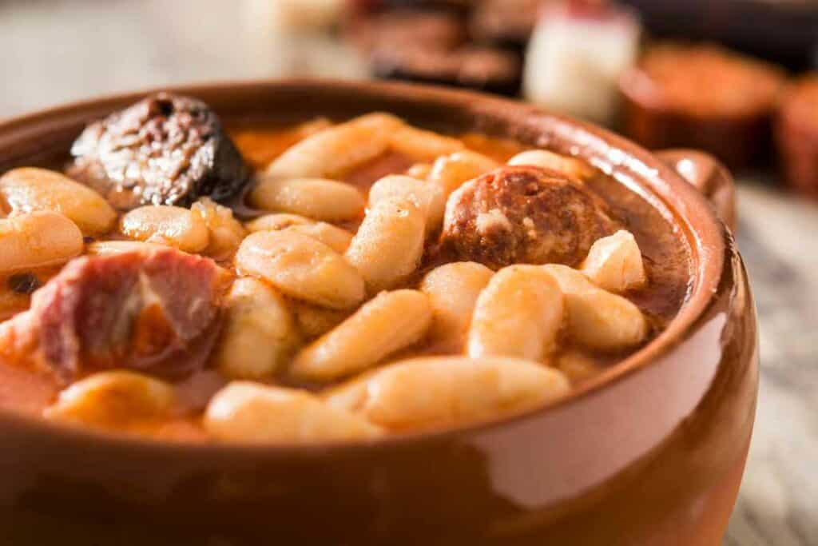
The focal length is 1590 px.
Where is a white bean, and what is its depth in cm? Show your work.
Pixel: (448, 391)
Opposite edges: (327, 401), (568, 383)
Apparent span = sqrt((568 - 327)^2 + (401 - 383)^2) = 242 px
Actual span ≈ 3.0 cm
Depth = focal length * actual span / apparent span = 1590 * 3.0 / 242 = 19.7 cm
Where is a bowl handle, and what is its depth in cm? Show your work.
Pixel: (705, 179)
Opposite edges: (673, 149), (735, 208)
Apparent span = sqrt((735 - 673)^2 + (208 - 149)^2) = 86 px
Actual span ≈ 1.4 cm
Depth = focal length * actual span / apparent span = 1590 * 1.4 / 86 = 25.9 cm
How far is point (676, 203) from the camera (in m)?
0.249
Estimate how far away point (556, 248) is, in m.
0.236
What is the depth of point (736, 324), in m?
0.219
